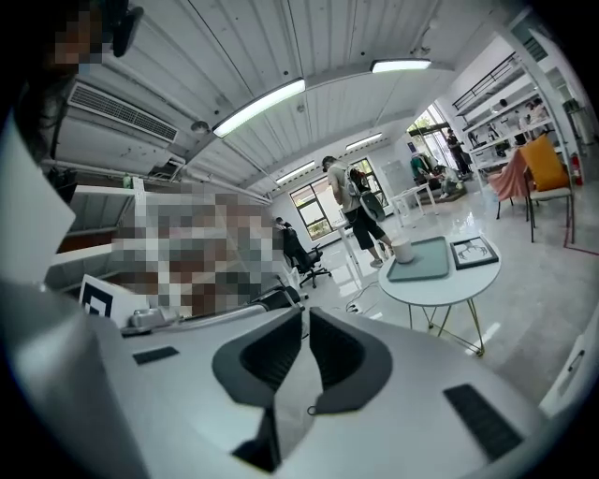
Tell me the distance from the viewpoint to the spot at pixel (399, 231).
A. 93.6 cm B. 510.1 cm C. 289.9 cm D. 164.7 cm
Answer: C
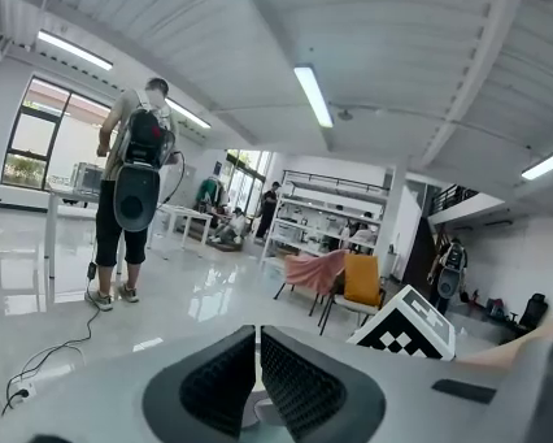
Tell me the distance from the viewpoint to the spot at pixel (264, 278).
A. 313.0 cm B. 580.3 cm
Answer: A
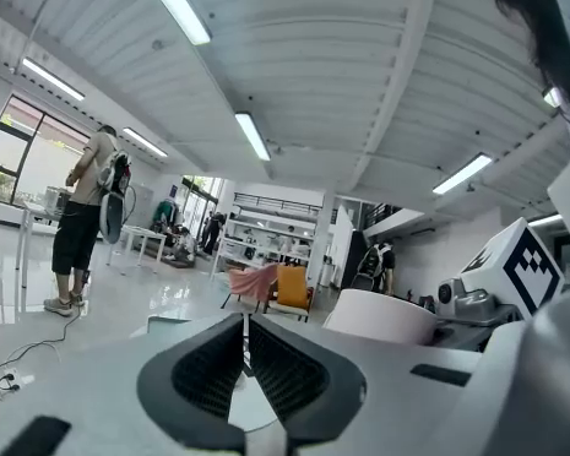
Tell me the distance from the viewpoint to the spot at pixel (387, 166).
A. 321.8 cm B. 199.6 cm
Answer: A
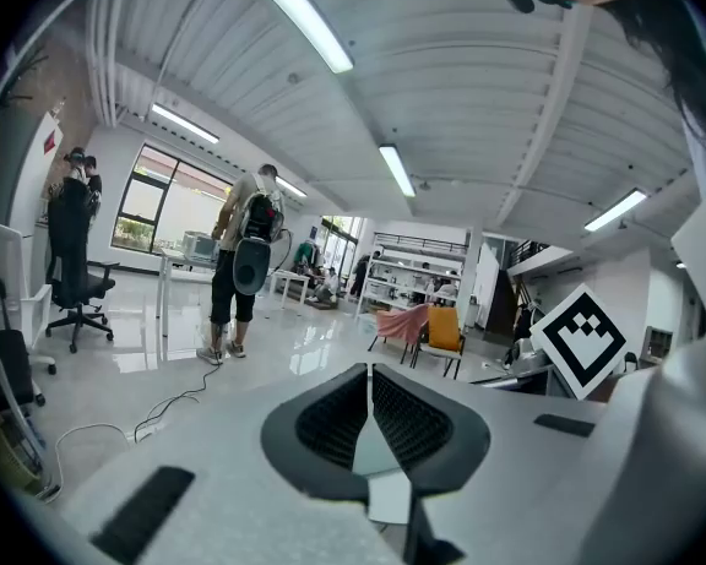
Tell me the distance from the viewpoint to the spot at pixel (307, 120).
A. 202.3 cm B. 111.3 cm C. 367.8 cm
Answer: A
